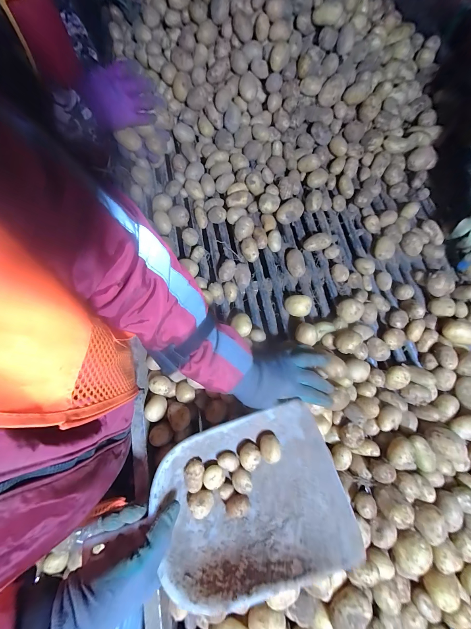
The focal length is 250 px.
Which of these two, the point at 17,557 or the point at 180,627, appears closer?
the point at 17,557

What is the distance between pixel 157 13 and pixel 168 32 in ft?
0.196

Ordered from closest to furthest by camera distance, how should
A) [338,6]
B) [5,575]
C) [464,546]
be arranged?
[5,575] → [464,546] → [338,6]

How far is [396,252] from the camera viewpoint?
0.595 metres

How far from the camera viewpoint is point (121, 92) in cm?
48.7

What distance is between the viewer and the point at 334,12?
0.562m

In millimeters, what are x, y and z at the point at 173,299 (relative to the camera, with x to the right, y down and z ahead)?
(-74, -18, 295)

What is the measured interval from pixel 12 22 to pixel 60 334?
0.519 meters

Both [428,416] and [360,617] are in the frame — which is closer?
[360,617]

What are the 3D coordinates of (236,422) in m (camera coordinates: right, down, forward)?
(0.001, 0.158, 0.362)

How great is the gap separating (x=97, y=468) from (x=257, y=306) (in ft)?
1.284

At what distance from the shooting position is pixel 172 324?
0.309 metres

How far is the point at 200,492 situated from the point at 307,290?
434 mm

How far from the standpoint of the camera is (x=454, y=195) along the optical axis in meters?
0.704

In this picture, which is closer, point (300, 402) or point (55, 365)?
point (55, 365)

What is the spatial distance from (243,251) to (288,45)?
1.556 feet

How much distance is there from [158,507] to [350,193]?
2.394ft

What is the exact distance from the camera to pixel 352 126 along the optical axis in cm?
62.6

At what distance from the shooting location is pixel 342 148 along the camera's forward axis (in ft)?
2.078

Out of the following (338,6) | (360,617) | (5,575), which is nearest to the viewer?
(5,575)

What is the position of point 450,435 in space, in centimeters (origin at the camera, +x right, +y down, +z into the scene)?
(35.8, 20.2, 41.2)

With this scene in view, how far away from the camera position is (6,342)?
15.0 cm

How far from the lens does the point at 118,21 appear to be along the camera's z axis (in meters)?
0.769
